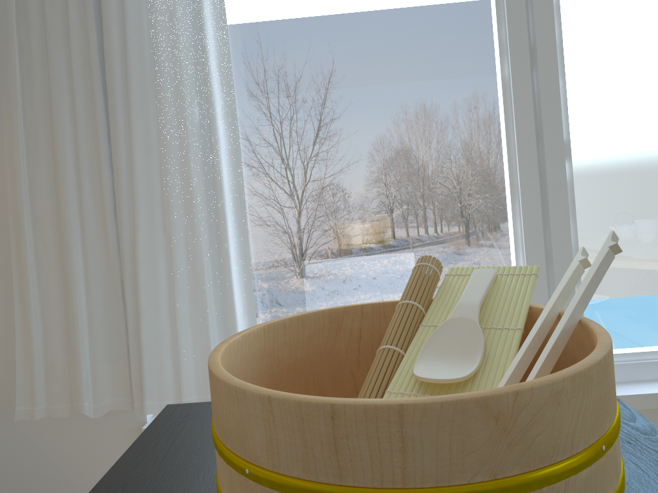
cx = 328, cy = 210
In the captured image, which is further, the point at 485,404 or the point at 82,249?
the point at 82,249

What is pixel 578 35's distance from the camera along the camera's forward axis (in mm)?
1885

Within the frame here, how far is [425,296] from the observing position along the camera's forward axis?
2.28ft

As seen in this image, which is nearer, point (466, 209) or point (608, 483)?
point (608, 483)

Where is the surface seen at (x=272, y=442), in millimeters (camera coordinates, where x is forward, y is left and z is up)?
(415, 41, -169)

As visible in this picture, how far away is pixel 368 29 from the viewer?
1.91m

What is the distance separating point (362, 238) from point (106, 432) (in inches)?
41.9

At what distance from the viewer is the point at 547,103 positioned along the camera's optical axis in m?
1.86

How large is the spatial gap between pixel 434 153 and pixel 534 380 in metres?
1.56

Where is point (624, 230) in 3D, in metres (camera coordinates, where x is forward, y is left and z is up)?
(1.89, -0.98, -0.06)

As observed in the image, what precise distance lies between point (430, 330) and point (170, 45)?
1.43 metres

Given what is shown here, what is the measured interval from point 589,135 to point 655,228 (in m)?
0.38

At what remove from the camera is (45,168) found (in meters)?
1.80

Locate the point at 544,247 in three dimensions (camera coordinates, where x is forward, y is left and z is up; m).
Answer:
(1.92, -0.73, -0.12)

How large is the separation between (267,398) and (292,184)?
5.04 ft

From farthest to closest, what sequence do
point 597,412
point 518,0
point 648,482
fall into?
1. point 518,0
2. point 648,482
3. point 597,412

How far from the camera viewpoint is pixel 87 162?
1.79 m

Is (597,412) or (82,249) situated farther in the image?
(82,249)

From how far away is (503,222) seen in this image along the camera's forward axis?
1907 mm

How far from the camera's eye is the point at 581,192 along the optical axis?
1.89 meters

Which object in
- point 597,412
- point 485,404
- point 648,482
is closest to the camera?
point 485,404

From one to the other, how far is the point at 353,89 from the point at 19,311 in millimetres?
1299

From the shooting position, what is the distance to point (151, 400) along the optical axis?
1.72 metres
